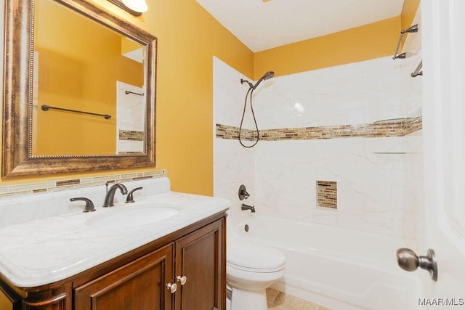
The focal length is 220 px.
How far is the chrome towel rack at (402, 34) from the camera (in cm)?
146.3
